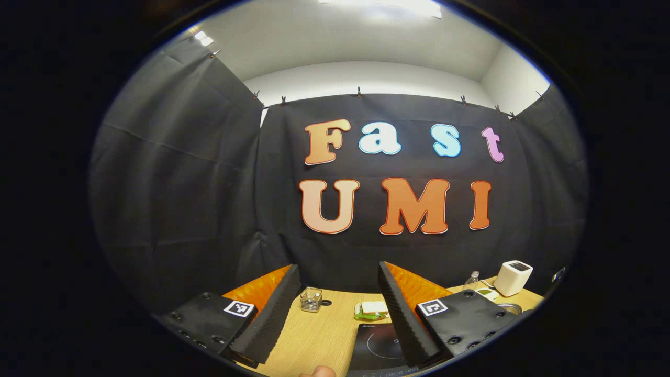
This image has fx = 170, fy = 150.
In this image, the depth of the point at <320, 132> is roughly 0.984 metres.
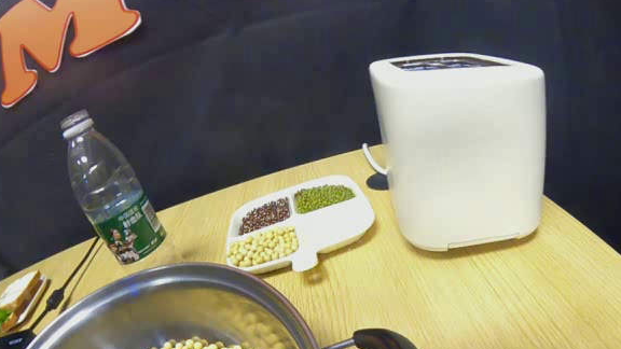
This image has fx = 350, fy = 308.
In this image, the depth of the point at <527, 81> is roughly 0.183 metres.
